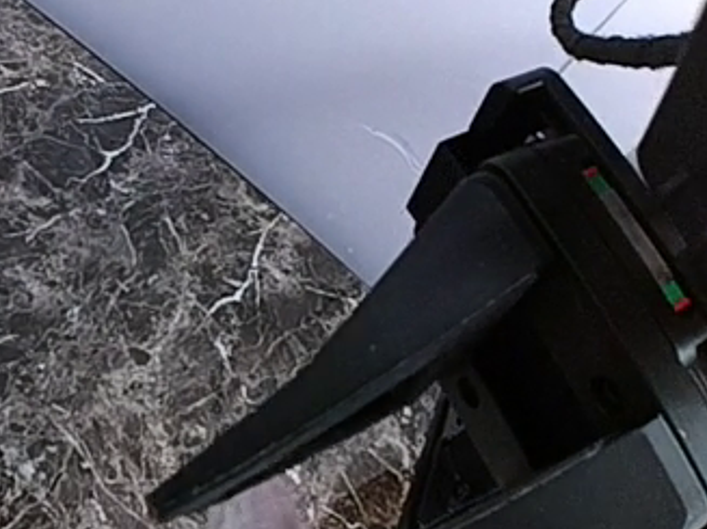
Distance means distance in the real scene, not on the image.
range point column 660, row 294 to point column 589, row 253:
1.6 cm
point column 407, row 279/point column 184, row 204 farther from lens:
Point column 184, row 204
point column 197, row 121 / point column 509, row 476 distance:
71.8 cm
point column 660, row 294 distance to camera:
12.6 cm
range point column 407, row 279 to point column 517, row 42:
62.4 cm
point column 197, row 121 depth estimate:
80.8 cm
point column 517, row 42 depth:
69.0 cm
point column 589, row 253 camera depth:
12.5 cm
